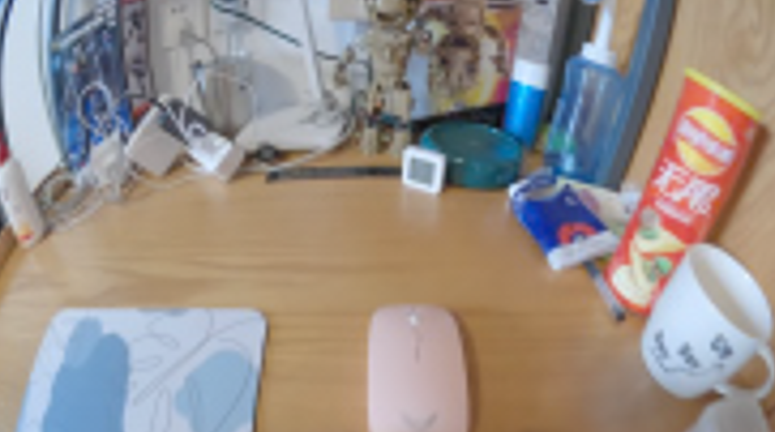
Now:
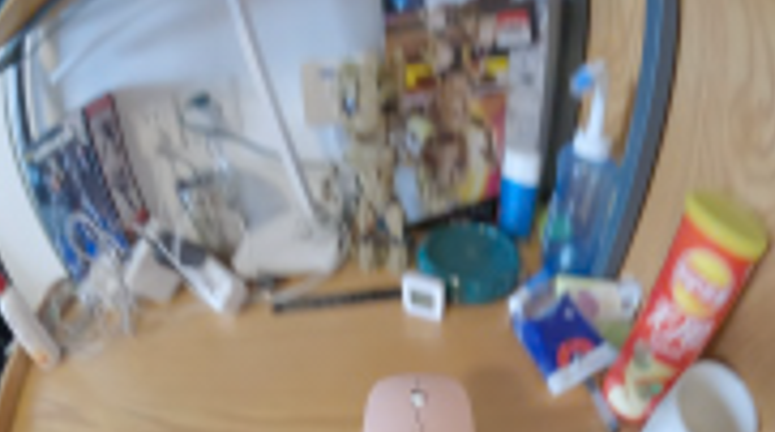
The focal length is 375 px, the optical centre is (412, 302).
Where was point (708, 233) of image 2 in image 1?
[711, 89]
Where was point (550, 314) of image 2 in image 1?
[551, 198]
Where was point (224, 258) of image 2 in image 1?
[227, 135]
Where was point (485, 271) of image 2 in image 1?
[488, 156]
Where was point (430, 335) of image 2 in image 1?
[426, 206]
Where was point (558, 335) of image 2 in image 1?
[559, 217]
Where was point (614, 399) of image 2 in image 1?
[618, 283]
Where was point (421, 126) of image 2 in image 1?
[438, 27]
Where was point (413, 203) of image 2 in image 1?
[421, 98]
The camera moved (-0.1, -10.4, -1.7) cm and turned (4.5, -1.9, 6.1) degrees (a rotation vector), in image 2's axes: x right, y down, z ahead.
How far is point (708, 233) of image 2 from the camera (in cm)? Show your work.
Match in image 1: (711, 89)
Lens distortion: too large to triangulate
Depth ≈ 17.3 cm
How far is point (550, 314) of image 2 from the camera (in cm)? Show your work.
Match in image 1: (551, 198)
Lens distortion: too large to triangulate
Depth ≈ 37.7 cm
